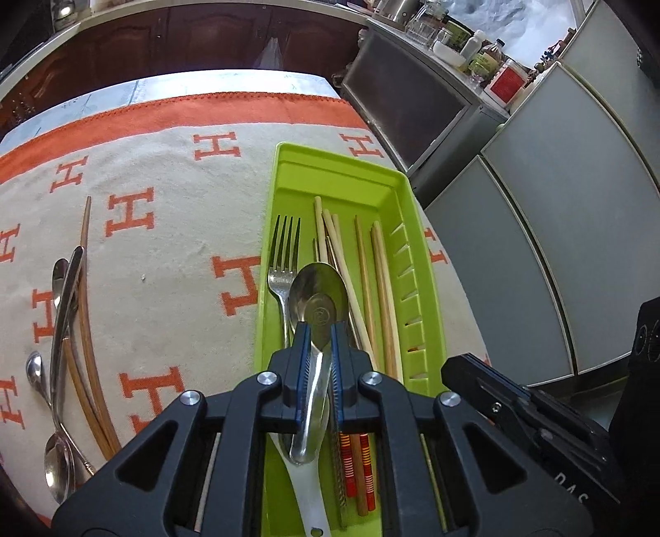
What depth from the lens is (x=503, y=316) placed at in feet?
1.520

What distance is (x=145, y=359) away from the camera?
0.124m

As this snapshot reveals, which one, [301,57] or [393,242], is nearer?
[393,242]

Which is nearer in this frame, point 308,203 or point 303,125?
point 308,203

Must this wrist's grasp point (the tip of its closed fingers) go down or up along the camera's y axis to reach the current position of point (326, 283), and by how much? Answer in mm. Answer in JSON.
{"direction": "up", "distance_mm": 20}

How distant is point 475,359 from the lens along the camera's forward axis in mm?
109

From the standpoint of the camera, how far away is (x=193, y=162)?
20.3 cm

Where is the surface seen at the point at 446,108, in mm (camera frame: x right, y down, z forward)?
(317, -390, 514)

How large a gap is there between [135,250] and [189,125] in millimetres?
157

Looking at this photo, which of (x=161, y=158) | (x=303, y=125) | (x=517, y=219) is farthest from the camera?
(x=517, y=219)

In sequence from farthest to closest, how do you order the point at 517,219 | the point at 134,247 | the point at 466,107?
the point at 466,107 → the point at 517,219 → the point at 134,247

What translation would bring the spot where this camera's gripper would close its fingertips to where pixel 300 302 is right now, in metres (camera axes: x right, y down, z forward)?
(-0.014, -0.008, 0.024)

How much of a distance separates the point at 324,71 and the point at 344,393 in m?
1.126

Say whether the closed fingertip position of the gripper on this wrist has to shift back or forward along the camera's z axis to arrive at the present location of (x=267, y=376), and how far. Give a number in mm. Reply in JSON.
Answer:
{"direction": "back", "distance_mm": 51}

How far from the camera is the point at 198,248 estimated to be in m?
0.171

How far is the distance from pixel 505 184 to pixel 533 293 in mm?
244

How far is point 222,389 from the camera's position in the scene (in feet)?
0.443

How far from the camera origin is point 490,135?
49.6cm

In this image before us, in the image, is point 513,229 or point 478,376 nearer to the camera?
point 478,376

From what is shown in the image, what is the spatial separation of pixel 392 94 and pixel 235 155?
692mm

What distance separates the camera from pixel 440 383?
0.448ft

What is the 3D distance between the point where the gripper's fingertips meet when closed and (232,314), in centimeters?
6.7

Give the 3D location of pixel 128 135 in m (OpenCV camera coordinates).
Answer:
(-0.215, -0.137, 0.192)

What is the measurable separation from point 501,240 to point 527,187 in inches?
5.33

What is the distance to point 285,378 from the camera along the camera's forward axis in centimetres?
8.0

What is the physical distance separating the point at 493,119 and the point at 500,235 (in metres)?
0.293

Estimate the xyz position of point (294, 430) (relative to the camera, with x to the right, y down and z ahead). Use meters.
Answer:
(-0.009, 0.054, 0.066)
